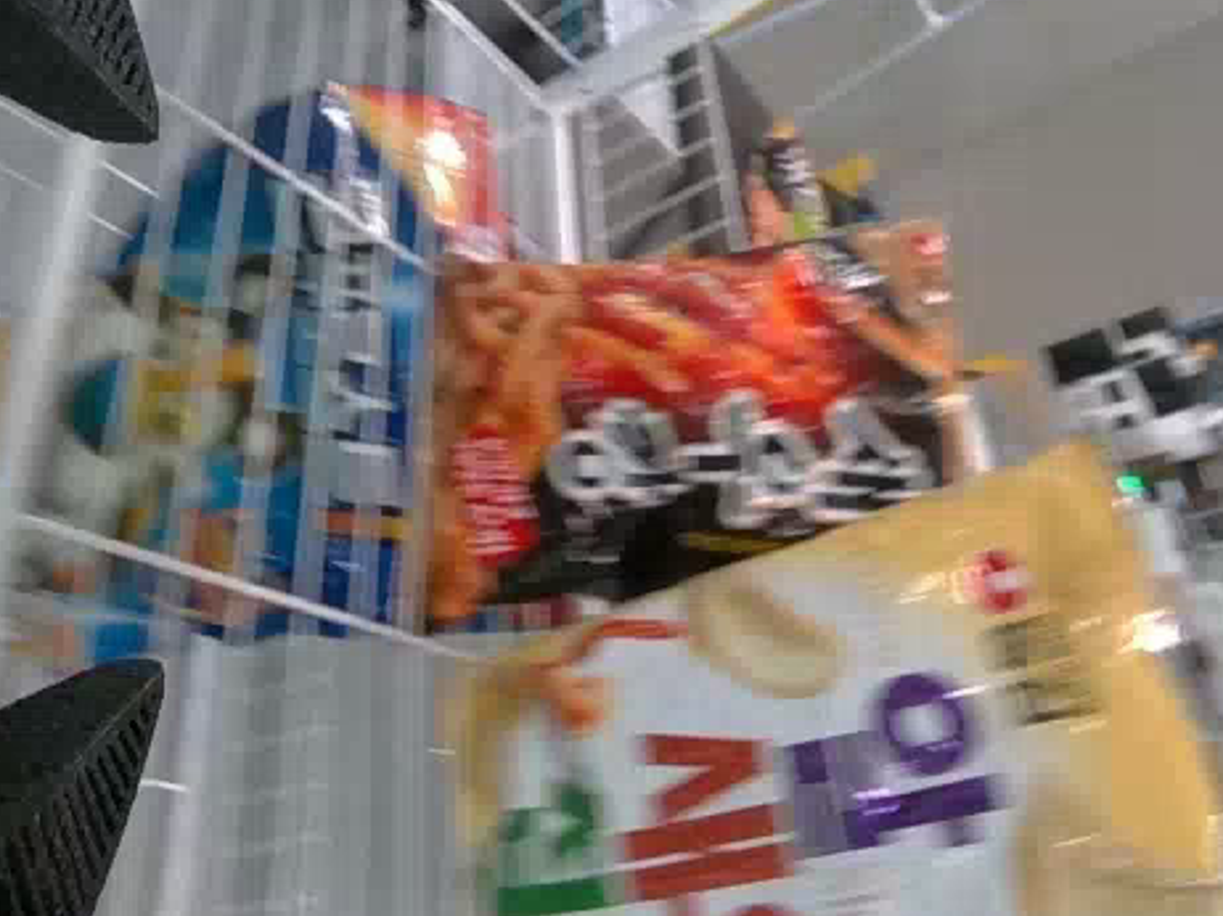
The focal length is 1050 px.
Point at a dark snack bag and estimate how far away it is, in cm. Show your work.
Pixel: (647, 422)
Edges: (437, 444), (949, 403)
Apparent size = sqrt((949 - 437)**2 + (444 - 403)**2) = 514 px
Physical size ~ 18.4 cm
Distance = focal length * physical size / apparent size = 1050 * 18.4 / 514 = 37.6 cm
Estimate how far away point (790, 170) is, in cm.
150.0
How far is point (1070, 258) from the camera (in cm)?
210.0
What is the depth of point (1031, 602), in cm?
28.1
